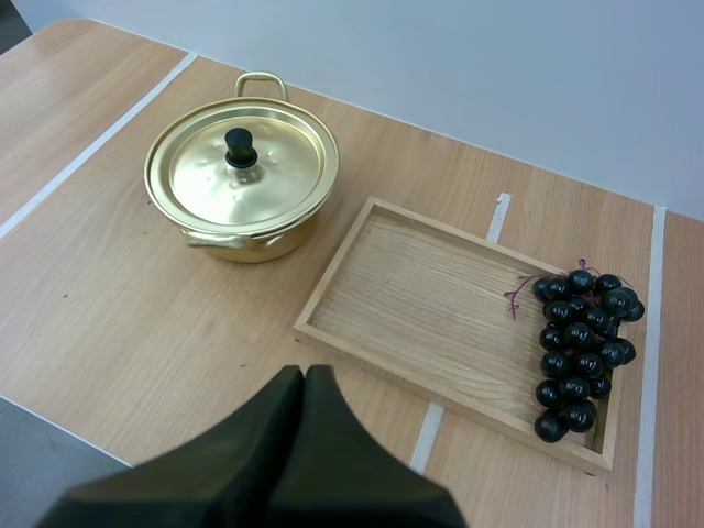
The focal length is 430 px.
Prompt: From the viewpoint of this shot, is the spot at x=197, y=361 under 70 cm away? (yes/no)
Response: Yes.

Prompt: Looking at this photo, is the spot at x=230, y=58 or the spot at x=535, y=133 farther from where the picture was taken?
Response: The spot at x=230, y=58.

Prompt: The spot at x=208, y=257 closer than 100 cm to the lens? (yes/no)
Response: Yes.

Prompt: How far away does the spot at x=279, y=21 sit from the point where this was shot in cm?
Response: Roughly 48.7 cm.

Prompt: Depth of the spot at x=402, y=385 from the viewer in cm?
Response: Roughly 35.0 cm.

